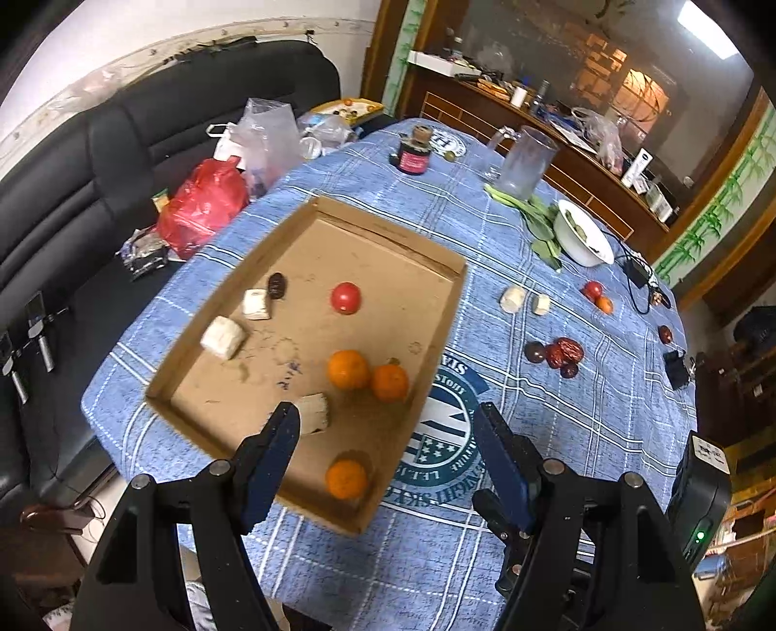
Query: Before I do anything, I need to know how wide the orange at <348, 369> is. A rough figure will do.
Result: 4 cm.
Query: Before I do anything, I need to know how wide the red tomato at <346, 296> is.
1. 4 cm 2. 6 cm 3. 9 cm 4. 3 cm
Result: 4
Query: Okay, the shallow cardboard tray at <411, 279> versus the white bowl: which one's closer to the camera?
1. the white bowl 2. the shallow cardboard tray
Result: 2
